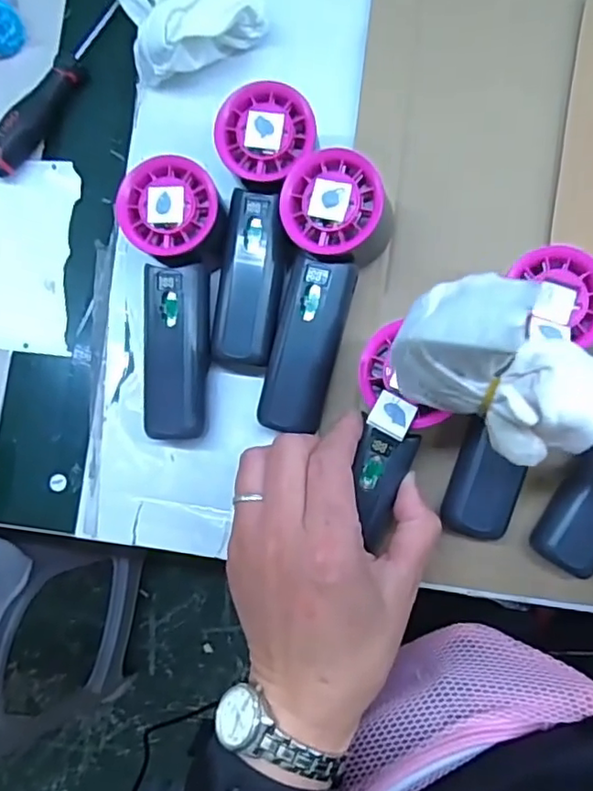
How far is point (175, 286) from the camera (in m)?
0.33
